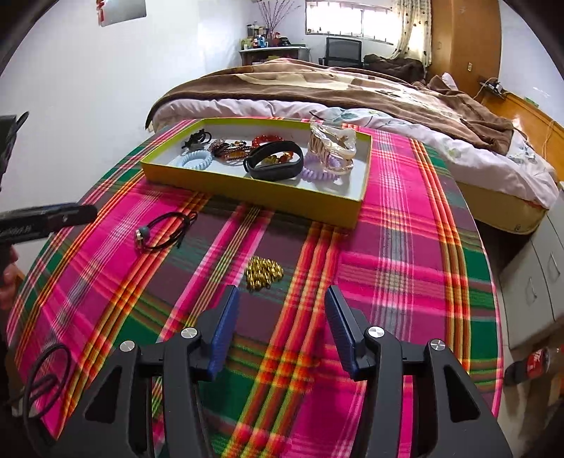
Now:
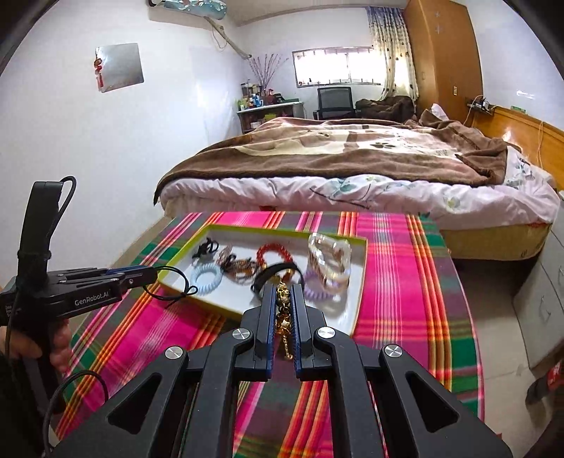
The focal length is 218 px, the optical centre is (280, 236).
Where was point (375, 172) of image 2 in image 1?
[378, 109]
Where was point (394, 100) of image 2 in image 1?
[405, 62]
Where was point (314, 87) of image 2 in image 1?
[324, 36]
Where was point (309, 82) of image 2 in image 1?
[319, 30]
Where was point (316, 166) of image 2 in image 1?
[318, 96]
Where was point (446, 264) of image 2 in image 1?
[450, 182]
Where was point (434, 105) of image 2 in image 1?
[446, 74]
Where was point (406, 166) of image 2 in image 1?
[409, 113]
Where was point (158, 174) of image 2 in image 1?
[152, 105]
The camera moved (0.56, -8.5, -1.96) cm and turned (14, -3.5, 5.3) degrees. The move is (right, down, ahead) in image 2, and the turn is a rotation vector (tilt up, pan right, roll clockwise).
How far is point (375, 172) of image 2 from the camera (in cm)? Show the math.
Same point in image 1: (378, 109)
Lens distortion: too large to triangulate
Estimated depth: about 66.9 cm
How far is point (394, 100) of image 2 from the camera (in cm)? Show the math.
Same point in image 1: (405, 62)
Lens distortion: too large to triangulate
Estimated depth: about 187.6 cm
